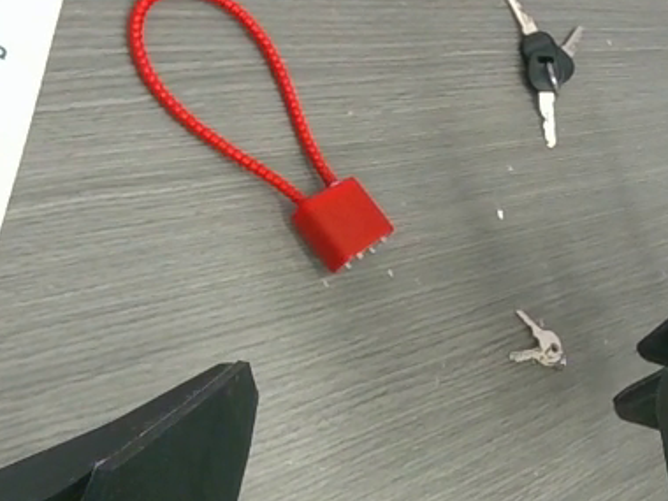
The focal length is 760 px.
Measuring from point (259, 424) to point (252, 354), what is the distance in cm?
2.8

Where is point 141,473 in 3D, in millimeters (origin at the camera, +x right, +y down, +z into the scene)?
(-24, 29, 101)

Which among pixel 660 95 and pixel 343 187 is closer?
pixel 343 187

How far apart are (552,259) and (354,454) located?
0.537ft

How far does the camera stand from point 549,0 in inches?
18.27

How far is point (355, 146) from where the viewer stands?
0.364 m

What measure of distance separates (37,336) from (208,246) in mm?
71

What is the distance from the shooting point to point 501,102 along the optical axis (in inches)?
16.53

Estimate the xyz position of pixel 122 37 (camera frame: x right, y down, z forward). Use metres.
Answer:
(-0.082, -0.084, 0.323)

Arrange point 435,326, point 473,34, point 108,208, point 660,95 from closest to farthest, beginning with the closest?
1. point 108,208
2. point 435,326
3. point 473,34
4. point 660,95

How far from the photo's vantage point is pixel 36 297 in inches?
11.13

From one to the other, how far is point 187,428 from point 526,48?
372mm

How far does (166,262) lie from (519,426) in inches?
7.34

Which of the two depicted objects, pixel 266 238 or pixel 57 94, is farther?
pixel 266 238

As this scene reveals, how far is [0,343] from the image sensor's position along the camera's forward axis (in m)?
0.273

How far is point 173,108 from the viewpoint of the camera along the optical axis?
12.66 inches

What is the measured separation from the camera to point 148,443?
0.338 ft

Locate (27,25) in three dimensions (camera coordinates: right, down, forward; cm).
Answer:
(-11.1, -8.2, 30.6)

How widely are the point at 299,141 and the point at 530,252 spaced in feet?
0.460

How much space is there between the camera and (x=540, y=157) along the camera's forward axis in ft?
1.395

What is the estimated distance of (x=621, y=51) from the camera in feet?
1.606

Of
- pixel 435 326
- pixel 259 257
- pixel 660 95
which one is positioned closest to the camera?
pixel 259 257
